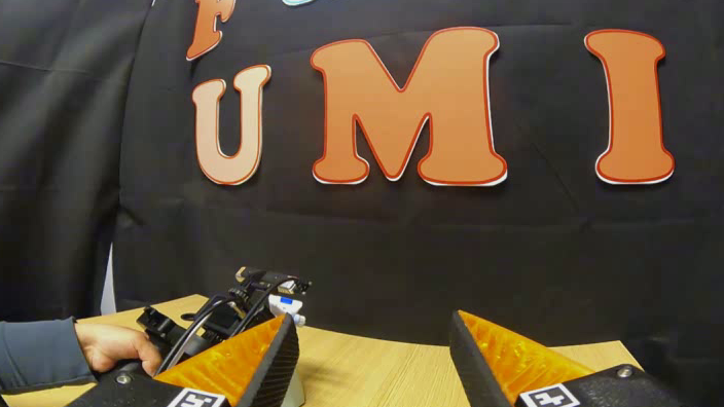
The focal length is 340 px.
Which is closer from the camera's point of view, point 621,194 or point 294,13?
point 621,194

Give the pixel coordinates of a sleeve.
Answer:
[5, 353]

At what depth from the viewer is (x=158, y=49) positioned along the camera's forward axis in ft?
2.551

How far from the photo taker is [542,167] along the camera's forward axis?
17.49 inches

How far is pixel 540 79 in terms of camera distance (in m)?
0.421

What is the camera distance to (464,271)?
1.728 ft

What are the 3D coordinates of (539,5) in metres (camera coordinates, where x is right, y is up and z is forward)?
(0.300, 0.371, 0.395)

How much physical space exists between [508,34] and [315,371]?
0.718 meters

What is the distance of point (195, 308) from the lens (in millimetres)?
728

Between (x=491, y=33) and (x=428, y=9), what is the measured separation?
12.8 cm

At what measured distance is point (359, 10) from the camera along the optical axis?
537mm

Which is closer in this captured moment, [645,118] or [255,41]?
[645,118]

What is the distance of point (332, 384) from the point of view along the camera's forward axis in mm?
453

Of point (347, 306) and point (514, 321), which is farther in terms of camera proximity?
point (347, 306)

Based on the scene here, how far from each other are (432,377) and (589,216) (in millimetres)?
387

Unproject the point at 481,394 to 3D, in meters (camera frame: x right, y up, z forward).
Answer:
(0.041, -0.077, 0.091)

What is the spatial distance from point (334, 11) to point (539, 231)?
23.89 inches

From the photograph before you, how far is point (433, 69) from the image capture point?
19.21 inches
